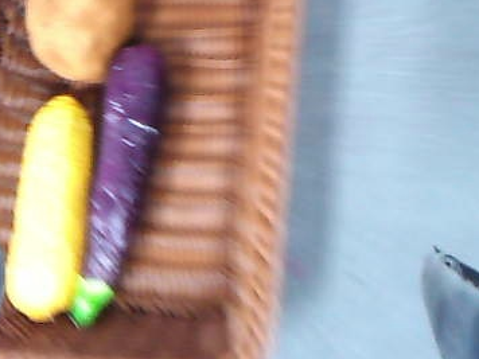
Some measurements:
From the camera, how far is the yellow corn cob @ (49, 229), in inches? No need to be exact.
The distance from the camera to the yellow corn cob @ (49, 229) is 14 in.

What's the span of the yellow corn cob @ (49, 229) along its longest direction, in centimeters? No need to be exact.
Based on the photo, the length of the yellow corn cob @ (49, 229) is estimated at 13 cm.

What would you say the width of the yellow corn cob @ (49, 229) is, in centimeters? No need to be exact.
From the image, the width of the yellow corn cob @ (49, 229) is estimated at 4 cm.

